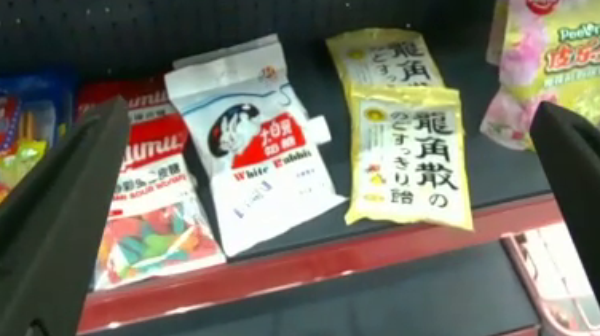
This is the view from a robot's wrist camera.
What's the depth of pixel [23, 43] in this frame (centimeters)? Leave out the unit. 59.6
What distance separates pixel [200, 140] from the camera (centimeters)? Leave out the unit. 56.1
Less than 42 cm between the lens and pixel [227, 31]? No
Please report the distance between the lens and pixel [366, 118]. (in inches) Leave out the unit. 24.2
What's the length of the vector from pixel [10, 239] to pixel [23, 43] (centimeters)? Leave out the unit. 59.8
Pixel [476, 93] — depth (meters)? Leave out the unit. 0.670
